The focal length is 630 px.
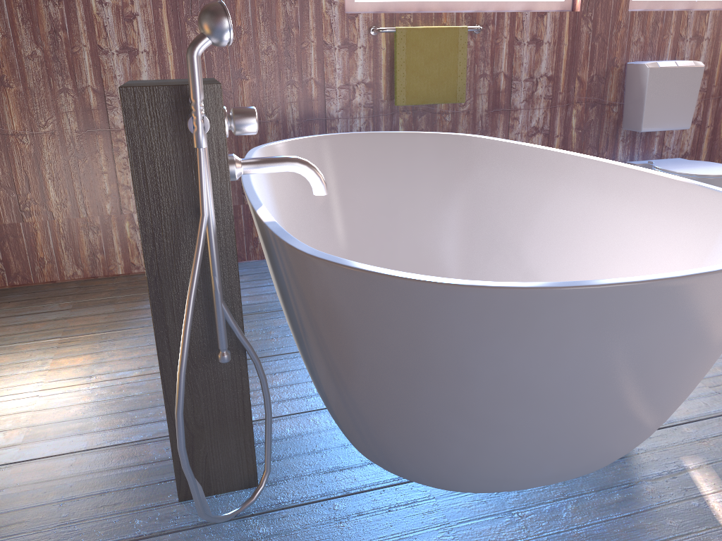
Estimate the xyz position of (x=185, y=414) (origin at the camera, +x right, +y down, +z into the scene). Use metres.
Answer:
(-0.40, 0.33, 1.42)

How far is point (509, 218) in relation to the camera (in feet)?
7.96

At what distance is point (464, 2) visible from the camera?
3.13 m

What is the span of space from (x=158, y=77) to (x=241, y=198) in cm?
66

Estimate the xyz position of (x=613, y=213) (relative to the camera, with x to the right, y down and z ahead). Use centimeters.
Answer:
(79, -18, 195)

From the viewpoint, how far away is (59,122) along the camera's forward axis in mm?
2769

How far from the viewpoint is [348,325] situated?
46.8 inches

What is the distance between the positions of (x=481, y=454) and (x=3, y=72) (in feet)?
8.35

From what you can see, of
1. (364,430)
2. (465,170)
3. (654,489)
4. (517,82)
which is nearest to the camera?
(364,430)

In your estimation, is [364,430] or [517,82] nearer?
[364,430]

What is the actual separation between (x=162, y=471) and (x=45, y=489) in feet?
0.91

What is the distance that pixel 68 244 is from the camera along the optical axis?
116 inches

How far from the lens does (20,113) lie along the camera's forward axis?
107 inches

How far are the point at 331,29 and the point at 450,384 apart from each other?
2268 mm

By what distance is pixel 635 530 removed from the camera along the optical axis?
1375mm

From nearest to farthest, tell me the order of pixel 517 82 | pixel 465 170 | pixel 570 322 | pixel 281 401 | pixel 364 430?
pixel 570 322 < pixel 364 430 < pixel 281 401 < pixel 465 170 < pixel 517 82

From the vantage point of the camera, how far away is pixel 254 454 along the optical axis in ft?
4.94

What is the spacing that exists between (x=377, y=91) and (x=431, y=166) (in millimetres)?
601

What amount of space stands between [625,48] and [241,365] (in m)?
2.96

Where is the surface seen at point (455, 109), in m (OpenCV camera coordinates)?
(0.49, -0.83, 3.23)

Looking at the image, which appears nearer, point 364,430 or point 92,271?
point 364,430

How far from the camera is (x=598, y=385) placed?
1149 mm
